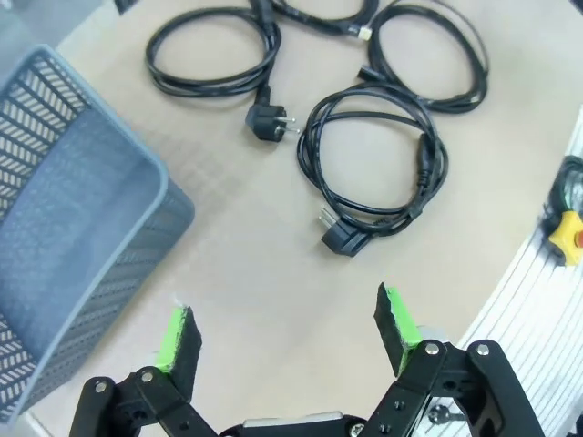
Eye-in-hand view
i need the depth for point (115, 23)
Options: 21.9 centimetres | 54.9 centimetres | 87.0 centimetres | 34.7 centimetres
34.7 centimetres

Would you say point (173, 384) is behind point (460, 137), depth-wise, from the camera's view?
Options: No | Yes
No

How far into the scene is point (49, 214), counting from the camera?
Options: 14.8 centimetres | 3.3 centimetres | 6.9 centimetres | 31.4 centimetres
31.4 centimetres

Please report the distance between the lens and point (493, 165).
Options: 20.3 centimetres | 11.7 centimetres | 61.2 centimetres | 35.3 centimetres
35.3 centimetres

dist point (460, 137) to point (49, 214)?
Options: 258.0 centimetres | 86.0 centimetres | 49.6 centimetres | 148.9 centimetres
49.6 centimetres

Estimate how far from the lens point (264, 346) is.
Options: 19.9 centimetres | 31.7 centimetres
31.7 centimetres

